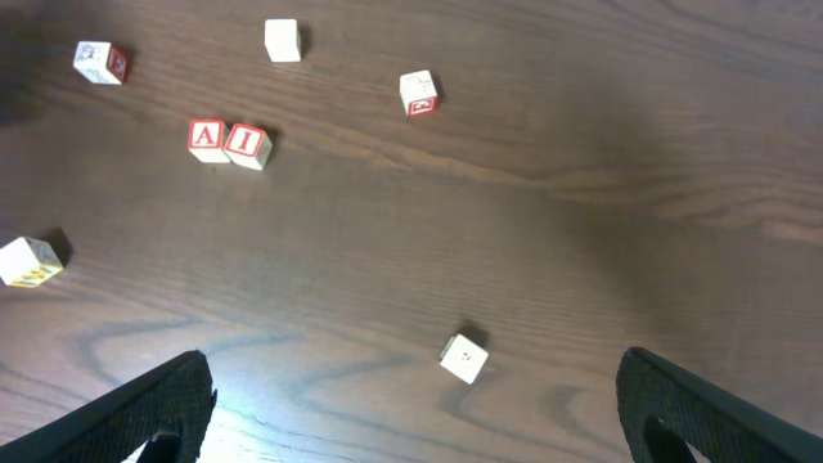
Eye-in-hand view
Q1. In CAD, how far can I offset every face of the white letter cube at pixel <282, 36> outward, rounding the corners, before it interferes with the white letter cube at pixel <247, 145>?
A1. 0.088 m.

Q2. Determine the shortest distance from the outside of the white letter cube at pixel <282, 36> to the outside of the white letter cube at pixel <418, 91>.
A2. 0.109 m.

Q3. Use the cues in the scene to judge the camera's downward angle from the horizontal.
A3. 76°.

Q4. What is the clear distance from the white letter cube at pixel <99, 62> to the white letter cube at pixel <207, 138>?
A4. 0.104 m.

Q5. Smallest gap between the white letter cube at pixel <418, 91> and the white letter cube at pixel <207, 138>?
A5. 0.171 m.

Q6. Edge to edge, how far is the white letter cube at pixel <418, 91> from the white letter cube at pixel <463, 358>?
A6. 0.225 m.

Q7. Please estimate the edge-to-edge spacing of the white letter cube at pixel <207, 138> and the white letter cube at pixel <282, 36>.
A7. 0.090 m.

